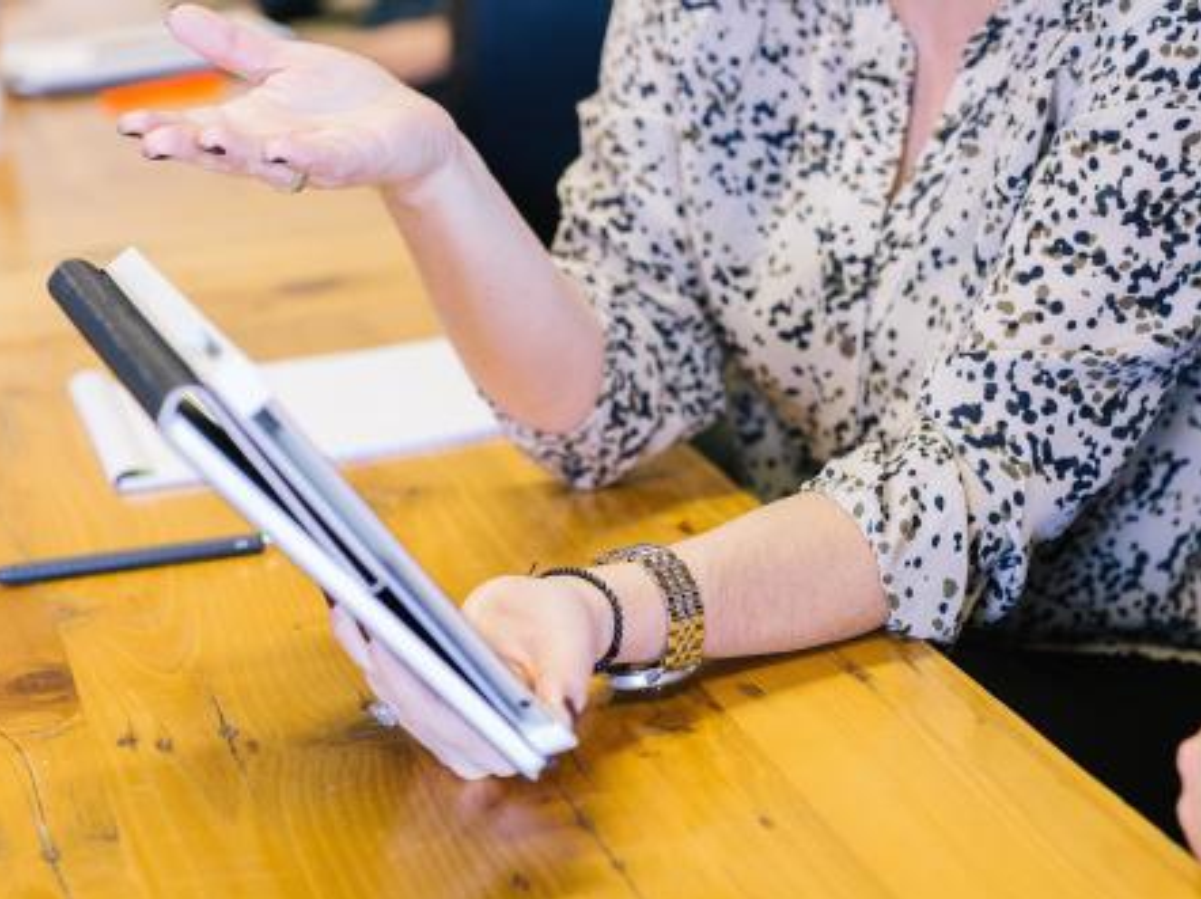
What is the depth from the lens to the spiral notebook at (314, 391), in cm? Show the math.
Opposite edges: (86, 434), (480, 399)
Real size across the view ≈ 28.2 cm
Size in pixels = √((480 - 86)² + (434 - 399)²) = 396 px
Focal length ≈ 2160 px
Distance from the camera = focal length × real size / size in pixels = 2160 × 28.2 / 396 = 153.8 cm
